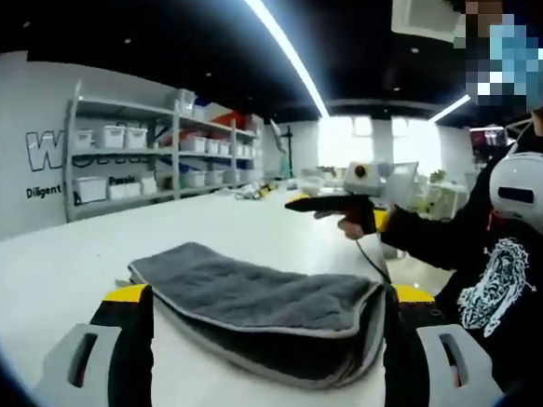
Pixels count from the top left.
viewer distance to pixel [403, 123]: 4.55 m.
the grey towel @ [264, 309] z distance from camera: 0.18 m.
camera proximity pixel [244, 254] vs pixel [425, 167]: Pixel [244, 254].
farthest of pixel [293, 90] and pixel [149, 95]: Pixel [293, 90].
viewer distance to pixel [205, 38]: 1.87 m.
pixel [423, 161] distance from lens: 4.40 m.
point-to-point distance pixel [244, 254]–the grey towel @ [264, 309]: 0.25 m.
